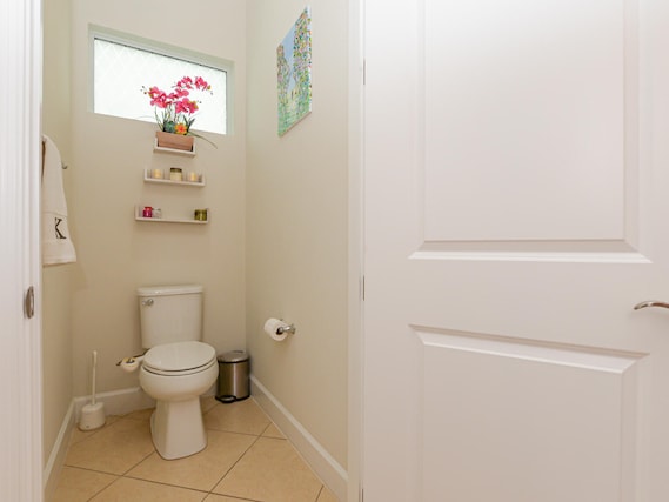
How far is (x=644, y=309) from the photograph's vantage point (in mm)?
620

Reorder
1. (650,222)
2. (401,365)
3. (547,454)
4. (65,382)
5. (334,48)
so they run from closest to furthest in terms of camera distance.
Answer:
(650,222) < (547,454) < (401,365) < (334,48) < (65,382)

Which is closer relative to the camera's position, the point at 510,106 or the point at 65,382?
the point at 510,106

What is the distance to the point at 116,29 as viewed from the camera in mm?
2123

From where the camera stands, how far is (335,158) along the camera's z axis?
1.38 m

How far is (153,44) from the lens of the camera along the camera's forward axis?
226 centimetres

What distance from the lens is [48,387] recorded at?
140 cm

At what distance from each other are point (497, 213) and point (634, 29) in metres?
0.42

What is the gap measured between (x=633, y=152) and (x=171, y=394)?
1.89m

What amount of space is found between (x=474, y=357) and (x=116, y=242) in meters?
2.15

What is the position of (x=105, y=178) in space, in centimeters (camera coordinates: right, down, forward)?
(-139, -44, 209)

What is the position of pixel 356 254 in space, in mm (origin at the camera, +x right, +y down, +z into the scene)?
(77, 12, 1105)

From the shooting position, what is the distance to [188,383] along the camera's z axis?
162 cm

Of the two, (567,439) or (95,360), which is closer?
(567,439)

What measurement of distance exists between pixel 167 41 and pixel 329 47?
4.80 ft

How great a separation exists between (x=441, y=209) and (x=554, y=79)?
369mm

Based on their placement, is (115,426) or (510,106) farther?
(115,426)

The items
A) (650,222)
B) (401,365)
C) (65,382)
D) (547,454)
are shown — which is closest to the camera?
(650,222)

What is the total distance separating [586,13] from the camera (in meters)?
0.66

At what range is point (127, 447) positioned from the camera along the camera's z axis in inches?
68.8

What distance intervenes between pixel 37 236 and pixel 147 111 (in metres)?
1.87

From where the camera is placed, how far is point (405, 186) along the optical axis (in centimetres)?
94

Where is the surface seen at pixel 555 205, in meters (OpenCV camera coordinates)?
(0.49, -0.10, 0.71)
